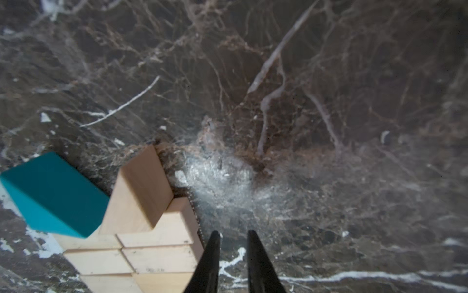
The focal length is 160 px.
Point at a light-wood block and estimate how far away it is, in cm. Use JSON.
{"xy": [142, 195], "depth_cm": 9.1}
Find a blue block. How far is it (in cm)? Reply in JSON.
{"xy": [61, 204], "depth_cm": 10.6}
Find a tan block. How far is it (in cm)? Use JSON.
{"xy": [108, 261], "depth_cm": 14.5}
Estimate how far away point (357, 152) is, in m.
0.094
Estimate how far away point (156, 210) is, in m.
0.101
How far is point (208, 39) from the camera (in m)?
0.080
